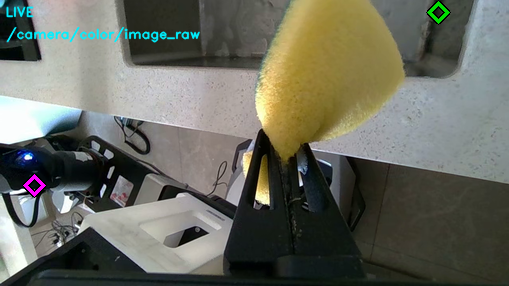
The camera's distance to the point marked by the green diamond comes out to 40.2 centimeters.
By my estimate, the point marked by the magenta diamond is 46.9 centimeters from the camera.
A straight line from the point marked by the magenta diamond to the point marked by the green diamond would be 75.5 centimeters long.
